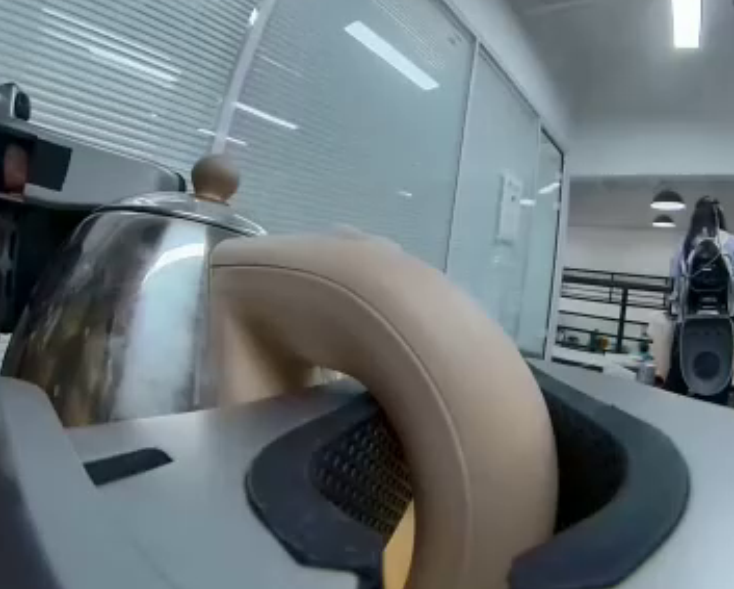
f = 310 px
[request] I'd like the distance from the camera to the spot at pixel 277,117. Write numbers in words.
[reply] Eighty-seven centimetres.
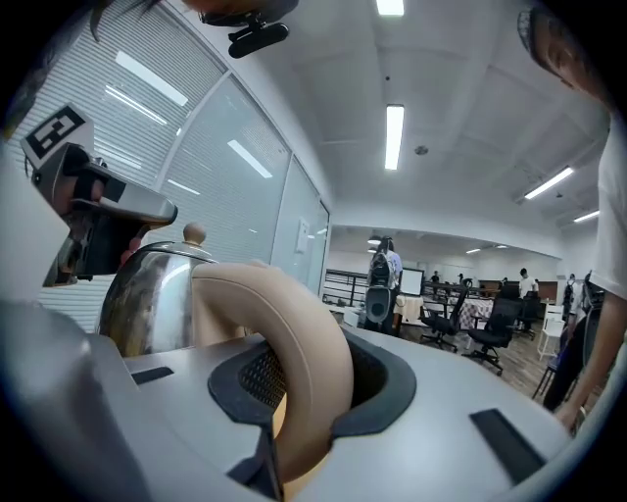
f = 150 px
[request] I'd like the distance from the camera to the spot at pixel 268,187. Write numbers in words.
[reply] One hundred thirty-four centimetres.
